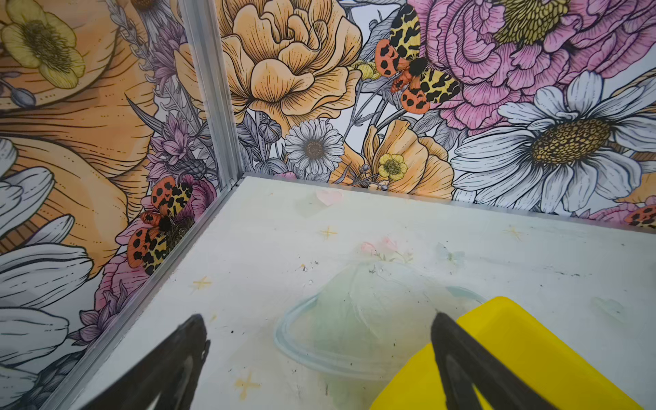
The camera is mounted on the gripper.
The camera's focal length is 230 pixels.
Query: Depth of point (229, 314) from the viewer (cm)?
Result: 28.2 cm
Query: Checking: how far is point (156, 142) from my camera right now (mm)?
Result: 342 mm
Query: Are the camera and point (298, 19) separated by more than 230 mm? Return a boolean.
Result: true
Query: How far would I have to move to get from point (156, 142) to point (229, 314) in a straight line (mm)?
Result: 256 mm
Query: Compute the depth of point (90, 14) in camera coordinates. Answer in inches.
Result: 9.3 in
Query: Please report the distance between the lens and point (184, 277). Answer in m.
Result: 0.318 m
